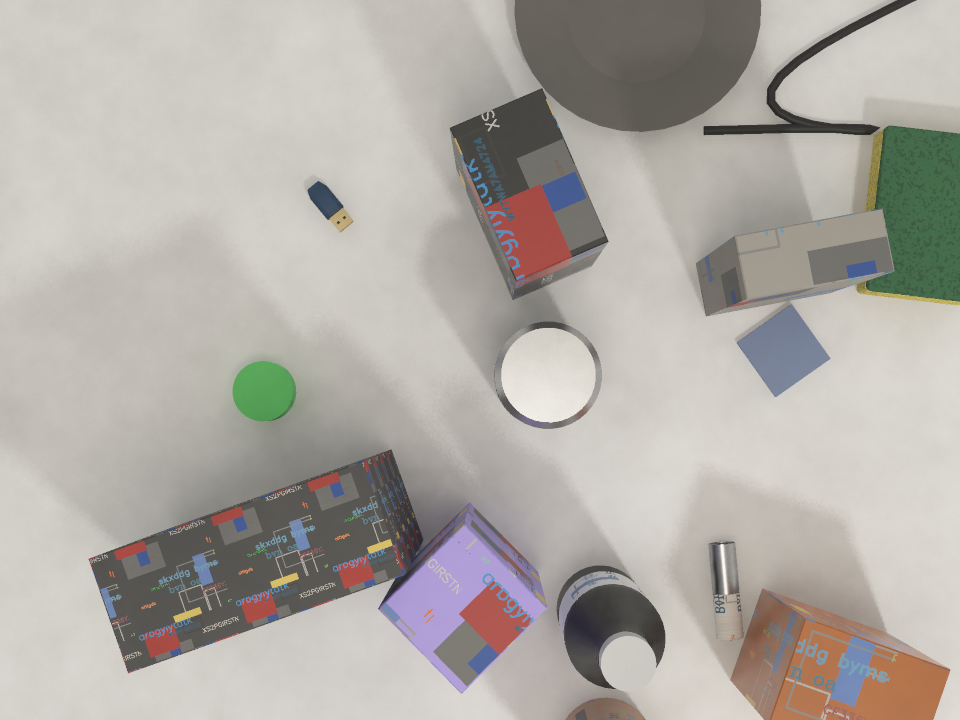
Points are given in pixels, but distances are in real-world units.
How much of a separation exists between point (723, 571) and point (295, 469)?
0.983ft

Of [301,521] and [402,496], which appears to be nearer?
[301,521]

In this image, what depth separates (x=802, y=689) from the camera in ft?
3.066

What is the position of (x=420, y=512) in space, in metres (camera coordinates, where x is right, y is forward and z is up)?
(-0.041, 1.092, -0.105)

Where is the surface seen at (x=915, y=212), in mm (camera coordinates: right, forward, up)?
(291, 1060, 98)

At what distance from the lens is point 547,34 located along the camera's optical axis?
108.9 cm

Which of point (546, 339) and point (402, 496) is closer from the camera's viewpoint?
point (546, 339)

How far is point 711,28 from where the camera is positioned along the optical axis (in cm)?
109.3

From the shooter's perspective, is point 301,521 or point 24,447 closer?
point 301,521

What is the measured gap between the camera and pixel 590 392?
3.185ft

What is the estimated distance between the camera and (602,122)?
108.2 centimetres

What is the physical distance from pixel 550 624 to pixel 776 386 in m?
0.225

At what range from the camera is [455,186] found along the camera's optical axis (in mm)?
1098

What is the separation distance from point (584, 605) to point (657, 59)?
0.389 m

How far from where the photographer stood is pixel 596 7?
3.598 feet

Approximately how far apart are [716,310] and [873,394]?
0.454ft

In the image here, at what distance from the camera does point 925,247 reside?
1.059 metres
